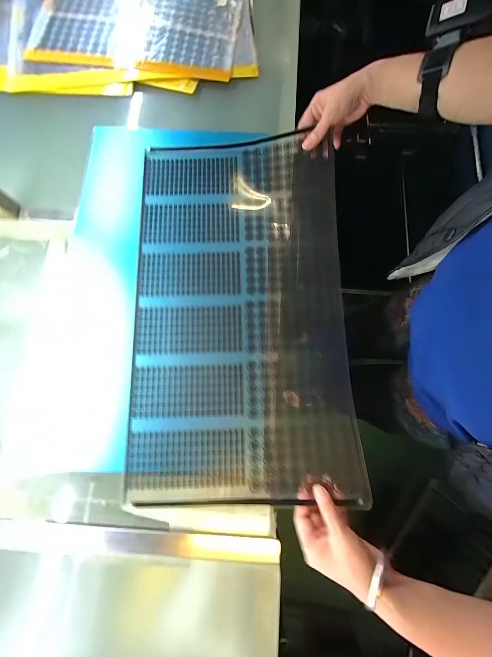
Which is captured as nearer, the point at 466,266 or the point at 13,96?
the point at 466,266

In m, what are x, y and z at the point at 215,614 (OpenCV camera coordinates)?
(-0.054, 0.493, 0.428)

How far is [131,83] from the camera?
1.706 feet

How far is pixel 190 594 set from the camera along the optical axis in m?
0.433

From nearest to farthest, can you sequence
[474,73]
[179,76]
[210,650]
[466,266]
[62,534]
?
[466,266]
[474,73]
[62,534]
[210,650]
[179,76]

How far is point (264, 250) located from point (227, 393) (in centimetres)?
25.6

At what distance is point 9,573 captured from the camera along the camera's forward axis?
34.4cm

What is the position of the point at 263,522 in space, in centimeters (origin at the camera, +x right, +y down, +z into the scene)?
(2.6, 28.2, 36.0)

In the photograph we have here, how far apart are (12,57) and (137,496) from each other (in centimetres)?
92.0

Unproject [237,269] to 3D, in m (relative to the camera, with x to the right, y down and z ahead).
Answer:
(-0.015, -0.103, 0.435)

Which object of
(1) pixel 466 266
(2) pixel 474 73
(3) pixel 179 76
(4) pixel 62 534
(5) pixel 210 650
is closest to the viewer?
(1) pixel 466 266

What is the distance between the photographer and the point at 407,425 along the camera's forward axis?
0.528 metres

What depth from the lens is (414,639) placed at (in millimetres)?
242

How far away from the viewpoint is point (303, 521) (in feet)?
1.099

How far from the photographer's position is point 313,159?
458mm

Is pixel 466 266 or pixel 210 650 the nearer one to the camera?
pixel 466 266

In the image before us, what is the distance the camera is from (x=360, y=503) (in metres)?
0.339

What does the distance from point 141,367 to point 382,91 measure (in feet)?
1.849

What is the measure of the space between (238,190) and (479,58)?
350 mm

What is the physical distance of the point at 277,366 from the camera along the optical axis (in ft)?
1.323

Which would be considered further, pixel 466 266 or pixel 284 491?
pixel 284 491

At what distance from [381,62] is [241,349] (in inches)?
18.41

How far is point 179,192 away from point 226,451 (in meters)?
0.462
